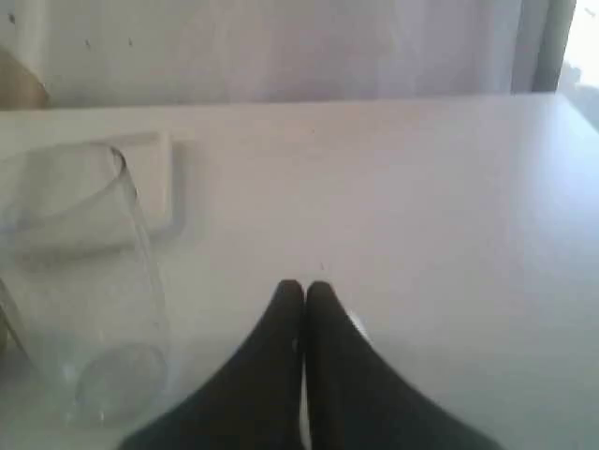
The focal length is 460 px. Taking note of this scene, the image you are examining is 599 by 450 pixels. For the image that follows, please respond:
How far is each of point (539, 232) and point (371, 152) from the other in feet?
0.782

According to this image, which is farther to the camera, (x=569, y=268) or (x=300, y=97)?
(x=300, y=97)

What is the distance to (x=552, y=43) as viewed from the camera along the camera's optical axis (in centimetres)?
75.7

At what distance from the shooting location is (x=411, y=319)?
356mm

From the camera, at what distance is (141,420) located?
30.3cm

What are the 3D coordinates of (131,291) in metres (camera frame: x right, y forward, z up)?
(-0.112, 0.309, -0.058)

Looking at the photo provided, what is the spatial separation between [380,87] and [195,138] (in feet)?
1.036

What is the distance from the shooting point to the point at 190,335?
14.26 inches

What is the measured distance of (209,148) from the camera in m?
0.667

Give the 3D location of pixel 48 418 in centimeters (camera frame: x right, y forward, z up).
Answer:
(-16.6, 30.9, -14.2)

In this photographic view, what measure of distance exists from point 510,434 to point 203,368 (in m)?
0.203

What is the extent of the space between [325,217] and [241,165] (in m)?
0.175

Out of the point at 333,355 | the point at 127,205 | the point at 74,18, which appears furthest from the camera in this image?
the point at 74,18

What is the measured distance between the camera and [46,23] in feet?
2.443

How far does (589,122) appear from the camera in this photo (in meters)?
0.623

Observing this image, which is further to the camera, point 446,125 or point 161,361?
point 446,125

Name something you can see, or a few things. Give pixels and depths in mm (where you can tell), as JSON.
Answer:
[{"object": "measuring cup", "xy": [84, 292]}, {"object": "tray", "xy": [153, 178], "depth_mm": 589}]

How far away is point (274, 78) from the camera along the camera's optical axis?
773mm
